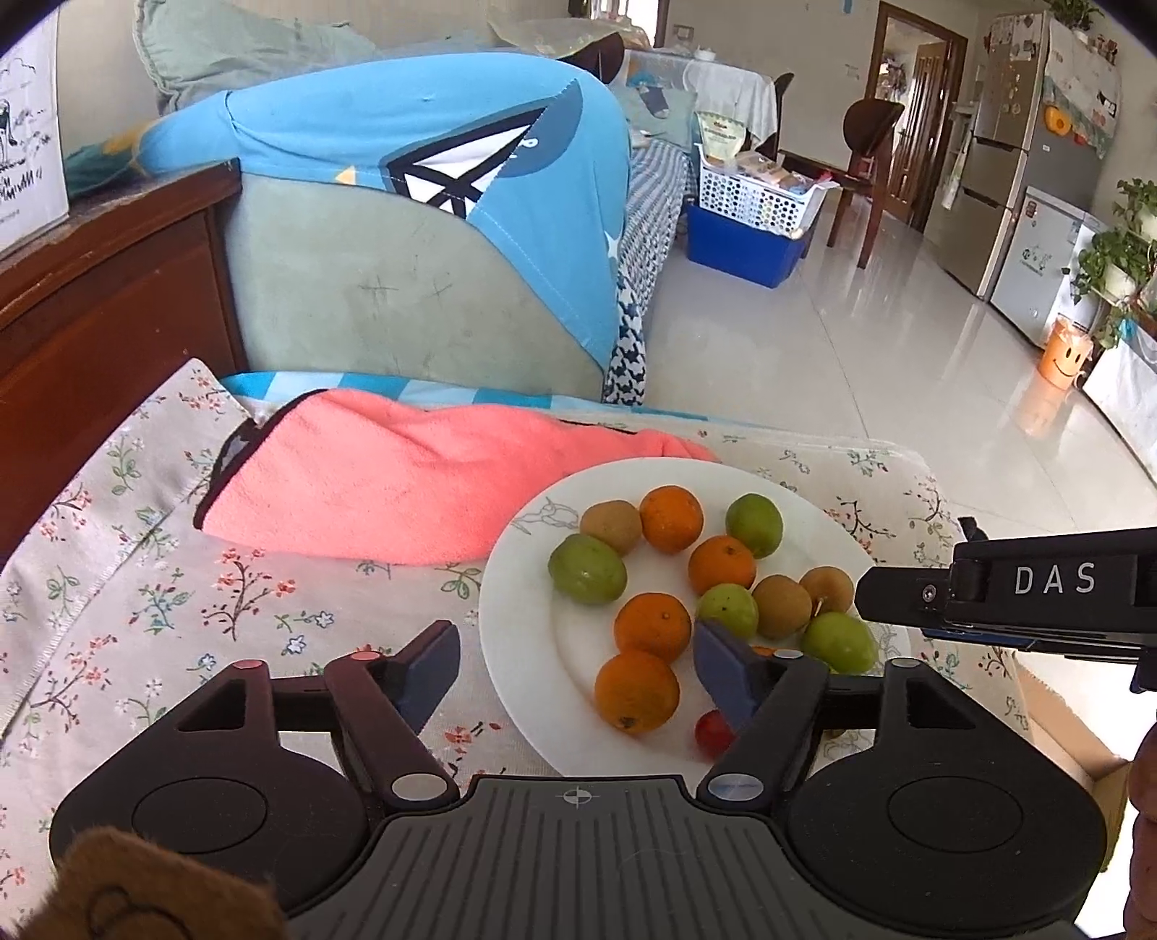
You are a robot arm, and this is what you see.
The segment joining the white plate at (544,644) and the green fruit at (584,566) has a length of 3.7 cm.
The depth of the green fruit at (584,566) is 22.9 cm.
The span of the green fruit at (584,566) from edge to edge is 3.5 cm.
